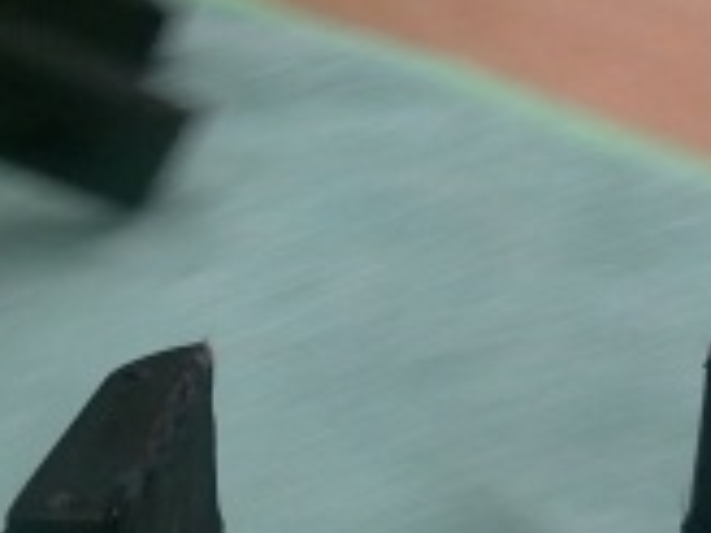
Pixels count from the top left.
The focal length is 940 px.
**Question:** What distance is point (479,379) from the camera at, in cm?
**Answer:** about 15.4 centimeters

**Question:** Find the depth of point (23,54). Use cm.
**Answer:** about 15.3 centimeters

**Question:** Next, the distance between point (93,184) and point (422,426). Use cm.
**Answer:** about 7.1 centimeters

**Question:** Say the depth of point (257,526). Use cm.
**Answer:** about 14.1 centimeters

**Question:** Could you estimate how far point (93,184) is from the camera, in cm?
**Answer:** about 16.7 centimeters

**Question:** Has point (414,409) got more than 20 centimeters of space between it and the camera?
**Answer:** nope

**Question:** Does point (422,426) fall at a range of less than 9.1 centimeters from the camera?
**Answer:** nope

